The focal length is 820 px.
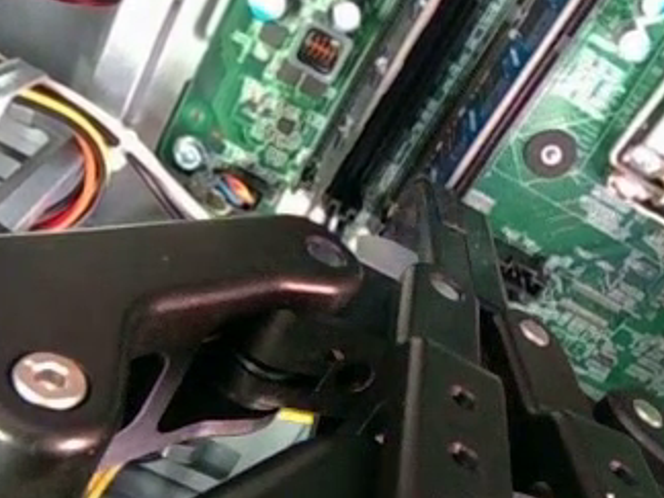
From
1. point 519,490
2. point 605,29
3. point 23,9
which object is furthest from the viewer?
point 23,9

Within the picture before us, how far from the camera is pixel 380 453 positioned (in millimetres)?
88

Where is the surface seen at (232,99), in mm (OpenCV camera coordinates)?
(-23, -34, 191)

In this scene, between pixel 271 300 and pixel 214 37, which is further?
pixel 214 37

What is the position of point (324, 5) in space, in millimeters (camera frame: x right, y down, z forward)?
(-1, -51, 172)

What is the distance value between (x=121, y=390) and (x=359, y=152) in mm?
111

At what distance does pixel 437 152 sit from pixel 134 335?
11.2 centimetres

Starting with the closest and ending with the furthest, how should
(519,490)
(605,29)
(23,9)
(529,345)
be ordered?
1. (519,490)
2. (529,345)
3. (605,29)
4. (23,9)

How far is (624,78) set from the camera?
17.8cm

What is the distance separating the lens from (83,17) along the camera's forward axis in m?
0.199

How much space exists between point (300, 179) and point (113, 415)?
11.3 centimetres

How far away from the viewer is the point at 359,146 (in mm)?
180

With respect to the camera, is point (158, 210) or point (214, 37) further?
point (158, 210)

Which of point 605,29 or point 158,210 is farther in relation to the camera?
point 158,210

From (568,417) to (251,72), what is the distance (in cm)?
11.6

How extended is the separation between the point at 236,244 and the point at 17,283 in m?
0.032

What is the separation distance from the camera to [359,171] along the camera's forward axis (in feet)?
0.616

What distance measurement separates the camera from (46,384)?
0.075 m

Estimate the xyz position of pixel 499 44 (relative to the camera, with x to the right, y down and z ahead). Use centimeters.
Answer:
(3.6, -4.4, 17.3)

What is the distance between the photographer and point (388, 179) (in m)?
0.193

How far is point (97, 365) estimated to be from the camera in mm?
80

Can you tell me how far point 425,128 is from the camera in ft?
0.607

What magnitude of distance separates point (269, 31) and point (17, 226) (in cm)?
6.8
